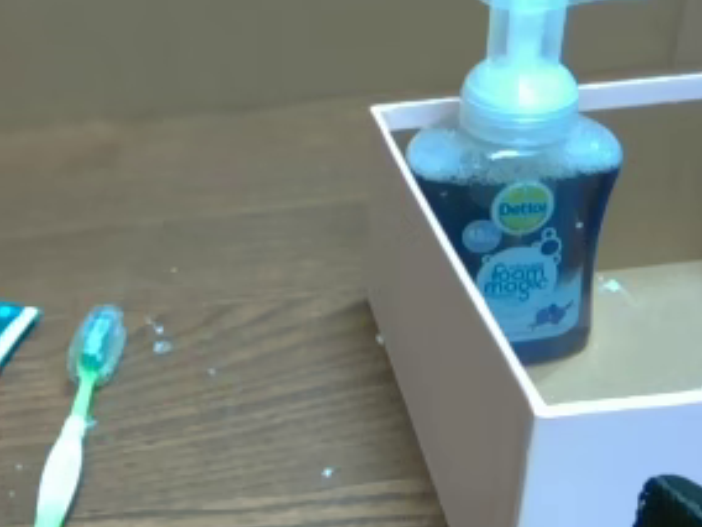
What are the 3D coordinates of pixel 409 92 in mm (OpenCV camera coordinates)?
(43, -133, 628)

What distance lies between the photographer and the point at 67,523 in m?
0.29

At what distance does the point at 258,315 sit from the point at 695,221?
0.22 meters

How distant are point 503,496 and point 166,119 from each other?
432mm

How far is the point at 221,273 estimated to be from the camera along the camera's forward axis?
423 mm

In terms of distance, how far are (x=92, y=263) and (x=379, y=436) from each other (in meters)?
0.20

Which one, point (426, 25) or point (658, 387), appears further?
point (426, 25)

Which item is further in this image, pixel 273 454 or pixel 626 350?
pixel 626 350

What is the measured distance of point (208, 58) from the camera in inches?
22.94

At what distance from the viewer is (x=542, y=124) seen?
0.997 ft

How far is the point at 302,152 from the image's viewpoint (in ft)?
1.77

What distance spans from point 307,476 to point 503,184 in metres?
0.13

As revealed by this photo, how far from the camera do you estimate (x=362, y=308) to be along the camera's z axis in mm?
400

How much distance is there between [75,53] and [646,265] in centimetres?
40.4

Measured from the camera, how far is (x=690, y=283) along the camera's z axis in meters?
0.41

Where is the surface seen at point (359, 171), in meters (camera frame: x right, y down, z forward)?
(0.004, -0.059, 0.516)

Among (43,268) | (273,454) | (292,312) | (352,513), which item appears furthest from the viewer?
(43,268)

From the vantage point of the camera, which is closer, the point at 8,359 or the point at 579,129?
the point at 579,129

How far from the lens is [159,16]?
558 millimetres

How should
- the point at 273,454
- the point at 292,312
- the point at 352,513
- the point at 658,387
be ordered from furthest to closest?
the point at 292,312 > the point at 658,387 > the point at 273,454 > the point at 352,513

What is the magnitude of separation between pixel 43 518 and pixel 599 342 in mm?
247

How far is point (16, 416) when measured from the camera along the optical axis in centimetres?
33.4

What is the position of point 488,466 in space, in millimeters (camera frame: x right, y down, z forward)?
(39, 59, 244)
